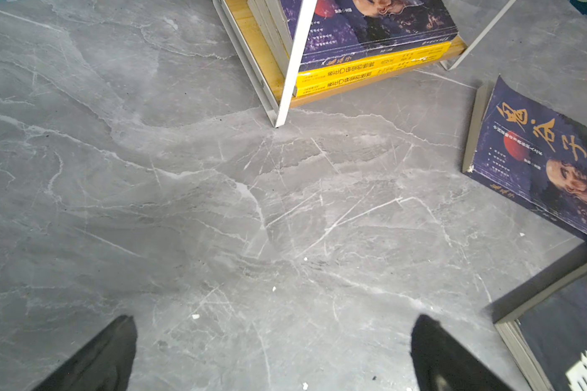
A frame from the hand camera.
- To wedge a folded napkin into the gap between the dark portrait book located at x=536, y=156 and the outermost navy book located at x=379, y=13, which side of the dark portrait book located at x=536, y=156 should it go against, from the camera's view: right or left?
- Left
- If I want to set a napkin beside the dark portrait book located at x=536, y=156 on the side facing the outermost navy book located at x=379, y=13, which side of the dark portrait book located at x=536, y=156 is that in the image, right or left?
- Left
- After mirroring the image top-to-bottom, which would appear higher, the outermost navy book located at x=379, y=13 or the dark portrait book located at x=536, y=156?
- The dark portrait book
